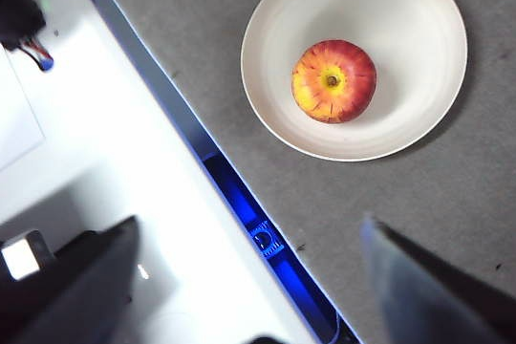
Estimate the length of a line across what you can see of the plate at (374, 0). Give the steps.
Real span ≈ 20.0 cm
Edges: (241, 55), (466, 55)
Span in the image = 466 − 241 = 225 px
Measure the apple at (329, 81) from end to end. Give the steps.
Real span ≈ 6.8 cm
Edges: (291, 81), (376, 81)
Span in the image = 376 − 291 = 85 px
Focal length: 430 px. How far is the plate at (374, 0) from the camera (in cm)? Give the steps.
Distance from the camera = focal length × real span / span in the image = 430 × 20.0 / 225 = 38.2 cm
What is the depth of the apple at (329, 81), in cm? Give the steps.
Distance from the camera = focal length × real span / span in the image = 430 × 6.8 / 85 = 34.4 cm
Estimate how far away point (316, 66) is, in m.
0.351
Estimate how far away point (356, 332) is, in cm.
36.7
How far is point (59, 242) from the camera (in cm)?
44.2
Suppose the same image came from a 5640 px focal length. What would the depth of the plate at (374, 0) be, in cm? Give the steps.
Distance from the camera = focal length × real span / span in the image = 5640 × 20.0 / 225 = 501.3 cm
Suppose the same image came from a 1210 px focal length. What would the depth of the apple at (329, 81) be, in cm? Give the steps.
Distance from the camera = focal length × real span / span in the image = 1210 × 6.8 / 85 = 96.8 cm
